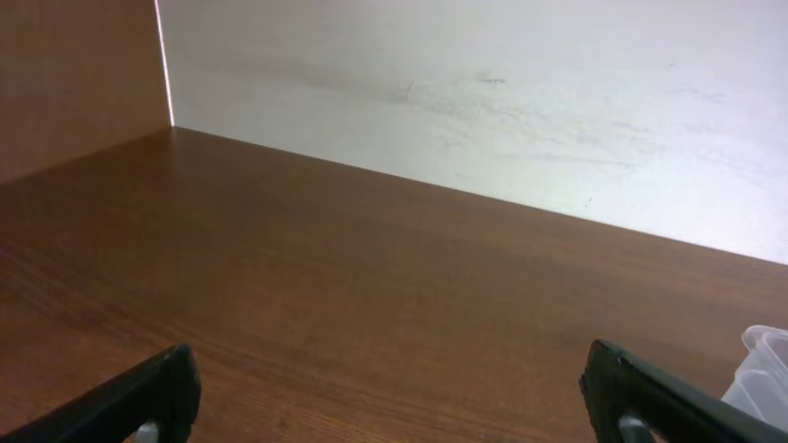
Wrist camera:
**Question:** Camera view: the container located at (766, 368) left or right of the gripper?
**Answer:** right

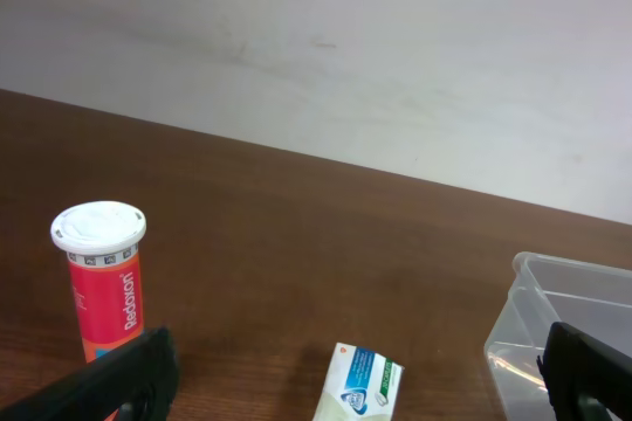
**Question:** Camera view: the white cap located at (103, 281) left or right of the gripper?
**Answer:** left

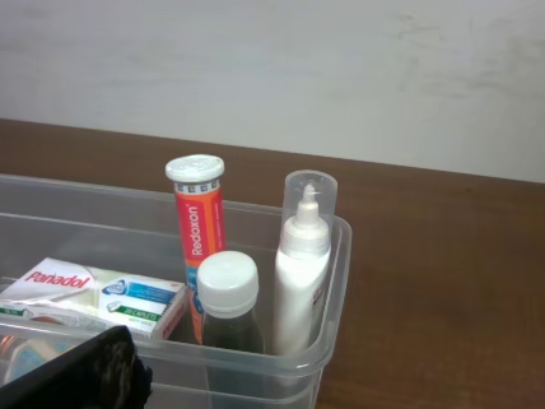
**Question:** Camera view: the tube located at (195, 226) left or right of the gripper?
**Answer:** left

